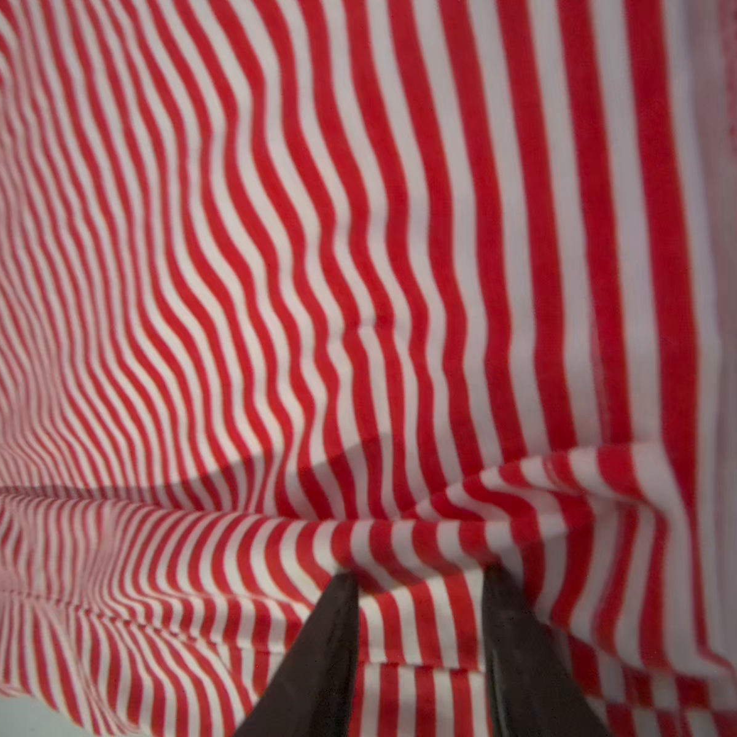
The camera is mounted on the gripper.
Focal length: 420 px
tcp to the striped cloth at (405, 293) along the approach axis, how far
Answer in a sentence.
The forward distance from the fingertips along the tool axis to the striped cloth at (405, 293) is 1.1 in.
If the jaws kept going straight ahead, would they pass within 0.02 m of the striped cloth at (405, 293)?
no
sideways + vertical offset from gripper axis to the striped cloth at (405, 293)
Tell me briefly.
Go 0.1 in to the left and 2.3 in up.
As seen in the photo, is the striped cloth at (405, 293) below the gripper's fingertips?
No.
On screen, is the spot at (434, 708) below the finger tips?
Yes.
